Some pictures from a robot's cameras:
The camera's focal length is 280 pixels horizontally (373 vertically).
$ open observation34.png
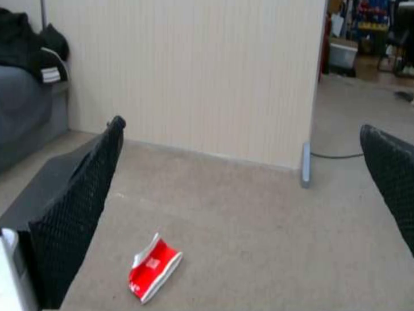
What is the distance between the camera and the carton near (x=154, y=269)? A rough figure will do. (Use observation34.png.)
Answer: Approximately 0.72 metres
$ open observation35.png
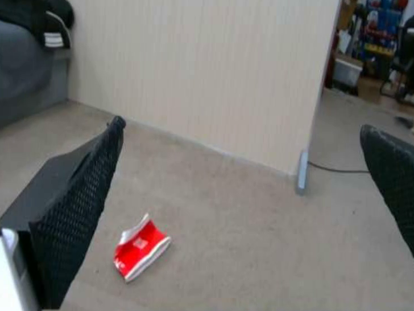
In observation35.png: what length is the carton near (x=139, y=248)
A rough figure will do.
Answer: Approximately 0.14 metres
